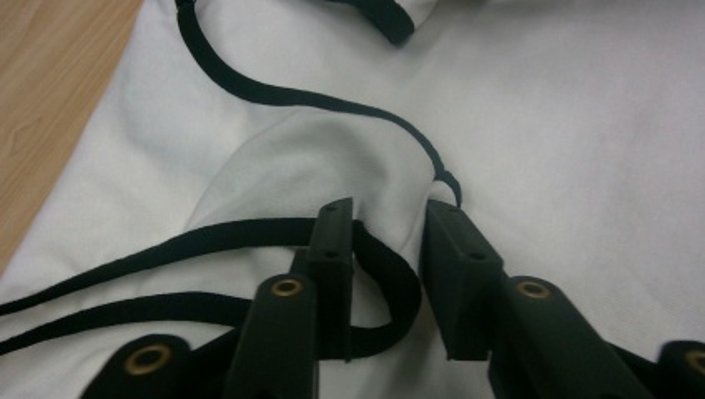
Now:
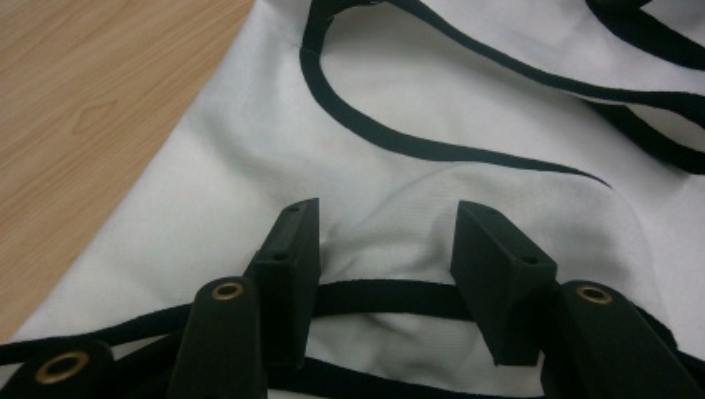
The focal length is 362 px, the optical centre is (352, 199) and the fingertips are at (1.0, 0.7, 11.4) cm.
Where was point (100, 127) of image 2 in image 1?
[33, 143]
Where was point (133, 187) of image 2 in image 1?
[58, 180]
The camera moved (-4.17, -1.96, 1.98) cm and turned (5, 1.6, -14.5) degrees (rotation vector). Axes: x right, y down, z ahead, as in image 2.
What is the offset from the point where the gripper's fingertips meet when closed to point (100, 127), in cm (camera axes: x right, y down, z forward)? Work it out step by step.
Match in image 1: (33, 143)
Lens distortion: small
Corrected for the turn = (33, 143) rotated by (-5, -1.6, 14.5) degrees = (42, 94)
Disparity in x = 42 - 100 = -58 px
Pixels from centre = 42 - 352 = -310 px
Depth = (focal length · move right - pixels from centre · move ahead) / disparity = (362 · (-4.17) - (-310) · 1.98) / (-58) = (-1509.54 - (-613.8)) / (-58) = -895.74 / (-58) = 15.4 cm
Right of the camera = (x - centre x) · depth / focal length = (100 - 352) · 15.4 / 362 = -10.7 cm
Down from the camera = (y - centre y) · depth / focal length = (127 - 199) · 15.4 / 362 = -3.1 cm
From the fingertips = (right, down, depth) - fingertips = (-10.7, -3.1, 15.4) - (1.0, 0.7, 11.4) = (-11.7, -3.8, 4.0) cm
Would the fingertips close on that exact spot? no
